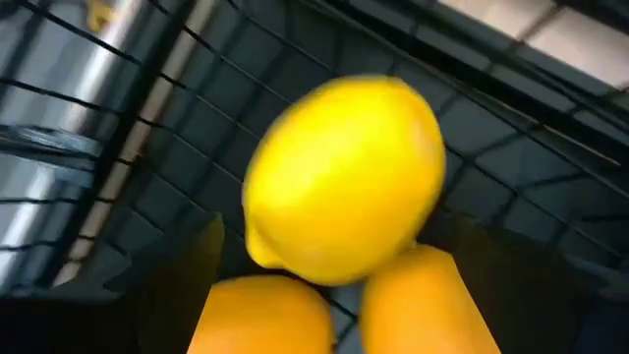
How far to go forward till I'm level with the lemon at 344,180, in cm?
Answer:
0.9 cm
